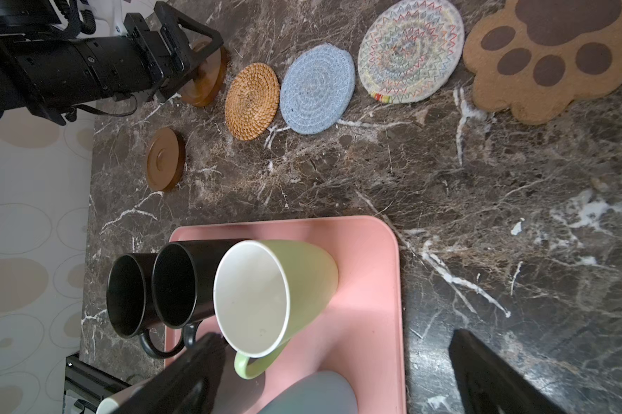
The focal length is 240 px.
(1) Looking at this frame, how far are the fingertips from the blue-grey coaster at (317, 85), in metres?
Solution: 0.277 m
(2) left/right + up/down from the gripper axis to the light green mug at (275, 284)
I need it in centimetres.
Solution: 6.0 cm left, 8.4 cm down
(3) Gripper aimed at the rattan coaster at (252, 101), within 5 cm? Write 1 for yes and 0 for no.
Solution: 0
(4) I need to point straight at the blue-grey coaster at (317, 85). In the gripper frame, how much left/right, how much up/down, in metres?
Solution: 0.020 m left, 0.084 m up
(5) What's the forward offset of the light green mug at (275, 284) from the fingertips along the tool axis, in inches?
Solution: 4.7 in
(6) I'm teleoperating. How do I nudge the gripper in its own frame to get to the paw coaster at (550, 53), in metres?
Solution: 0.175 m right, 0.107 m up, 0.161 m forward
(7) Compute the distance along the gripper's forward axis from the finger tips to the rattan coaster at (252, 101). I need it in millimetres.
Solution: 305 mm
